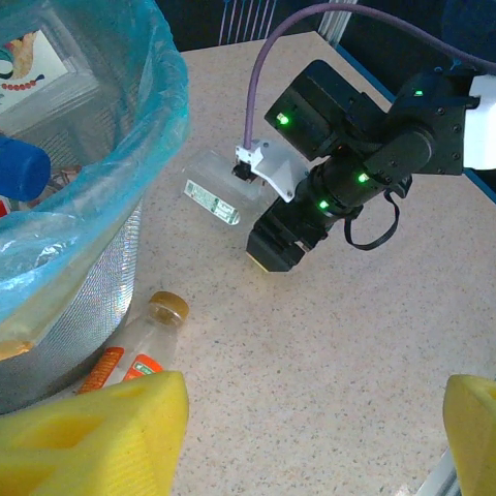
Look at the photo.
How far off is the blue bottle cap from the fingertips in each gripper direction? 153 mm to the left, 17 mm up and 128 mm forward
